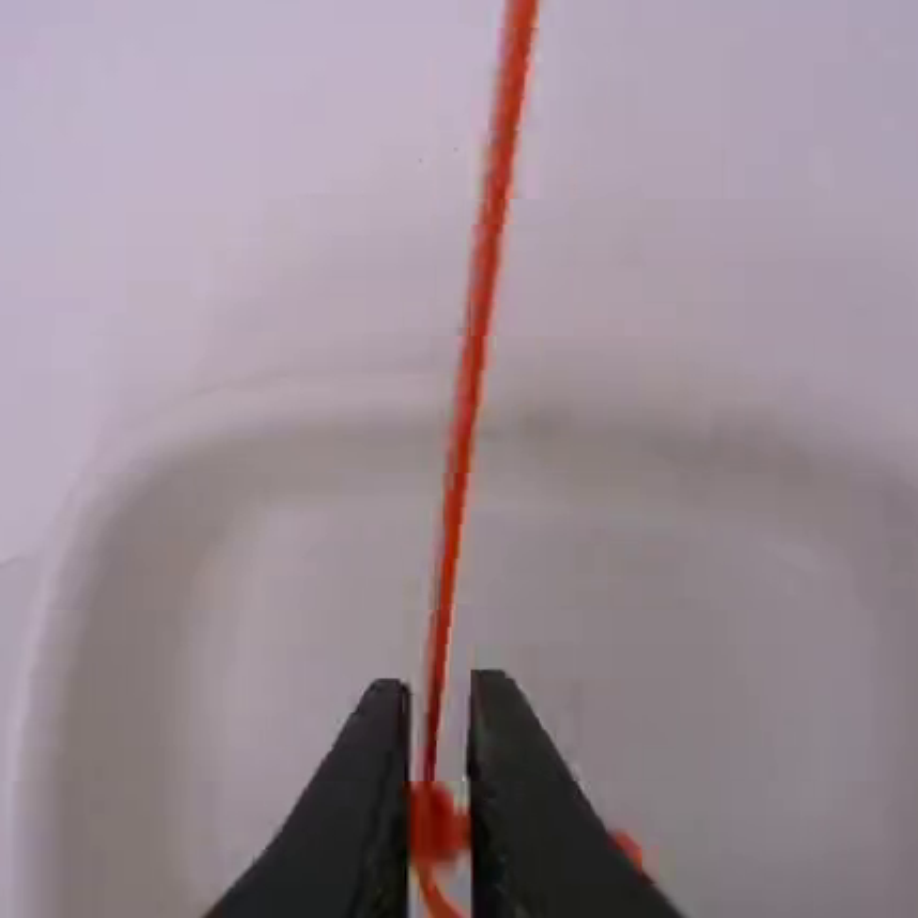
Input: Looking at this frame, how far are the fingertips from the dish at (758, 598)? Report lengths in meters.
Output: It's 0.115 meters.
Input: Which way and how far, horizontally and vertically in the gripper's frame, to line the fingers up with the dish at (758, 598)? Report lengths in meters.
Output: Shift 0.070 meters to the right and 0.045 meters down.
